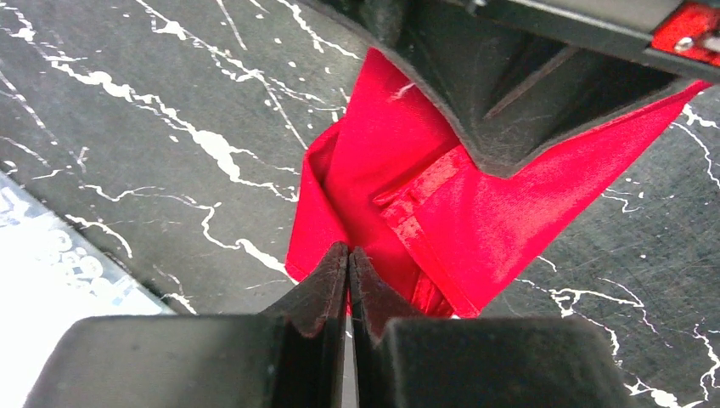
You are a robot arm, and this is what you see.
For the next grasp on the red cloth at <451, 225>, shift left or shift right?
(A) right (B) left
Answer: (A) right
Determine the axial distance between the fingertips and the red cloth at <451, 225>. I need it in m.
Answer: 0.011 m
